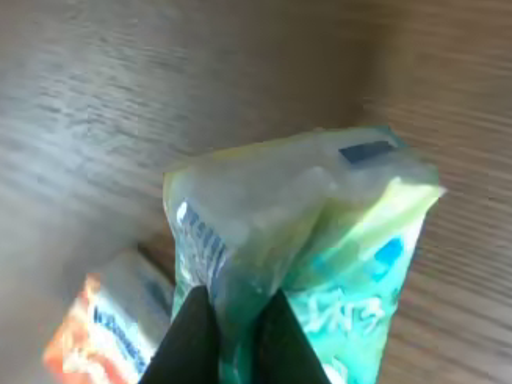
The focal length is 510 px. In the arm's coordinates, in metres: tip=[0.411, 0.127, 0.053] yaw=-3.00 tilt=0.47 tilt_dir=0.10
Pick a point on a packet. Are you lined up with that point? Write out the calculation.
Packet: at (295, 228)
Going straight down, the gripper lands at: (330, 174)
Gap right in the image ≈ 0.010 m (measured parallel to the ground, though from here the point appears left of the landing spot)
Gap up in the image ≈ 0.020 m (measured parallel to the ground, though from here the point appears below the landing spot)
Image right, in the arm's axes = (cos(yaw), sin(yaw)) = (cos(-3.00), sin(-3.00)) = (-0.990, -0.141)
Image up, in the arm's axes = (-sin(yaw), cos(yaw)) = (0.141, -0.990)
Move = gap right × image right + gap up × image up = 0.010 × (-0.990, -0.141) + 0.020 × (0.141, -0.990) = (-0.007, -0.021) m
New position = tip + move = (0.411, 0.127) + (-0.007, -0.021) = (0.404, 0.106) m
Length of the move = √((-0.007)² + (-0.021)²) = 0.022 m
Lined up (within 0.02 m)? 0.022 ≥ 0.02, so no
